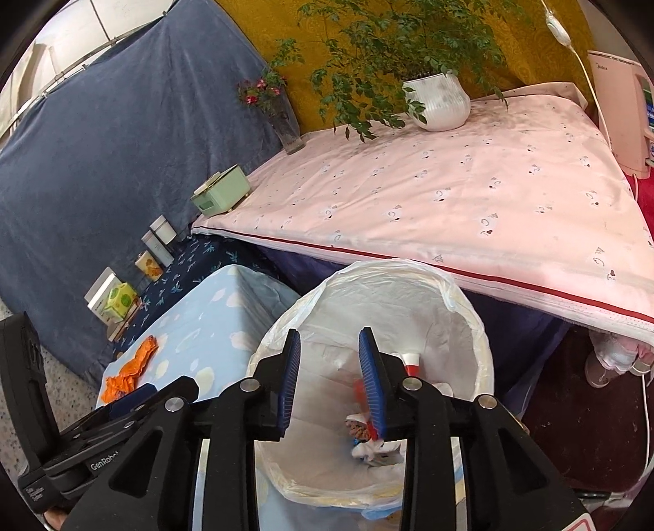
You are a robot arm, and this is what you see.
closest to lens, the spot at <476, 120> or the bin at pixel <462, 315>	the bin at pixel <462, 315>
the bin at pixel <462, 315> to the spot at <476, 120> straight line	52.4 centimetres
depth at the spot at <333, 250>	34.3 centimetres
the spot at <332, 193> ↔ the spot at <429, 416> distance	45.4 centimetres
